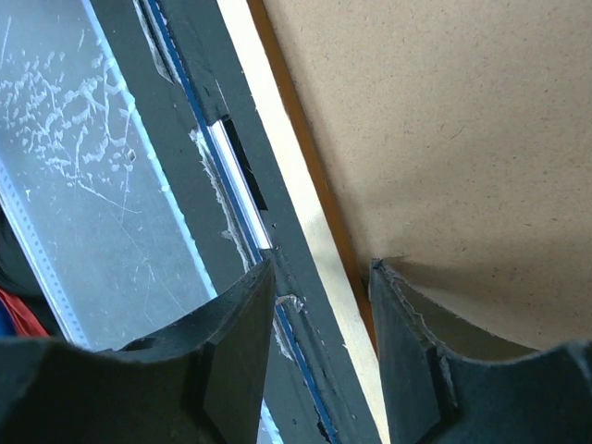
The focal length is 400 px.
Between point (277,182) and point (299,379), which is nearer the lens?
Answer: Point (277,182)
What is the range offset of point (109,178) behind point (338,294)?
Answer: 0.148 meters
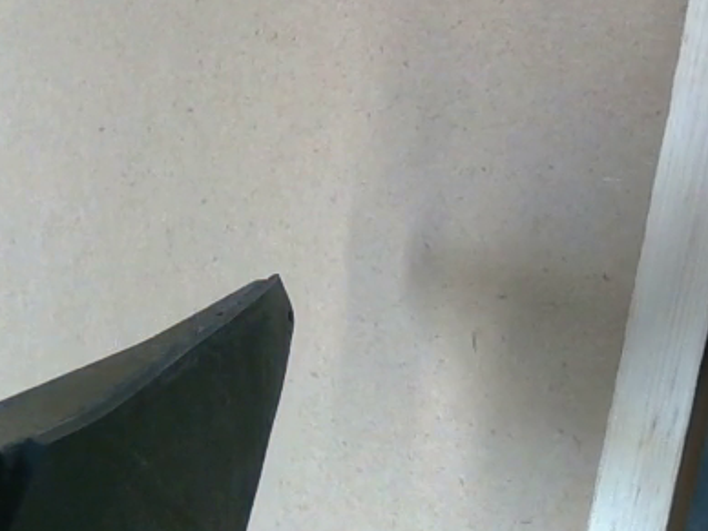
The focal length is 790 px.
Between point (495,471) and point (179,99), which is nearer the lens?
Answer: Point (495,471)
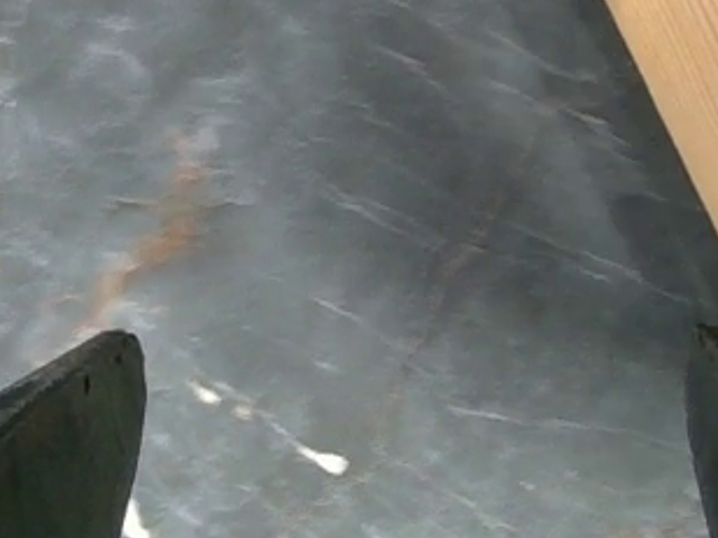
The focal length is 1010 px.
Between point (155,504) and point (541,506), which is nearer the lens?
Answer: Point (541,506)
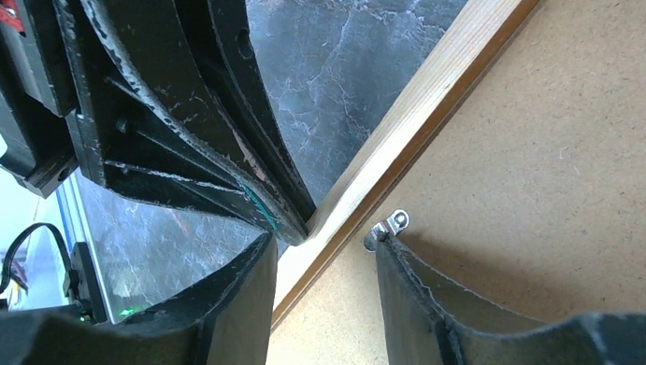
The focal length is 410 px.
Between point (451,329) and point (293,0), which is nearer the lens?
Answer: Point (451,329)
